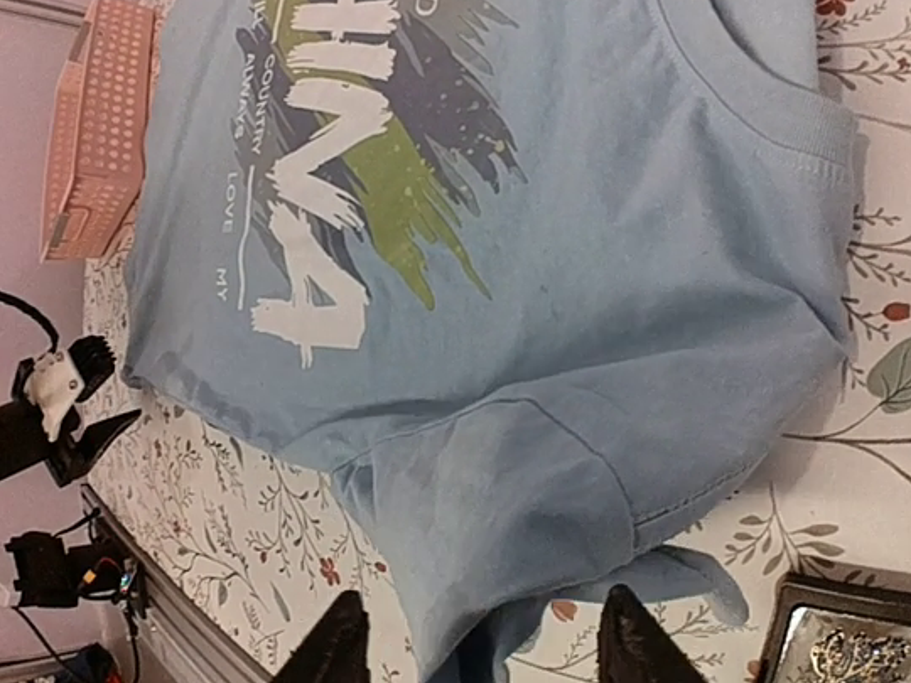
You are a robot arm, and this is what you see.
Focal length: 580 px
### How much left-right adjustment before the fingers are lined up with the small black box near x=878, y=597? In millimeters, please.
right by 117 millimeters

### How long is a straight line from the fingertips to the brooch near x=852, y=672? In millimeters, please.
about 126 millimeters

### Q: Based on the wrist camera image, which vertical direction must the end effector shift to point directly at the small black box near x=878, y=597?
down

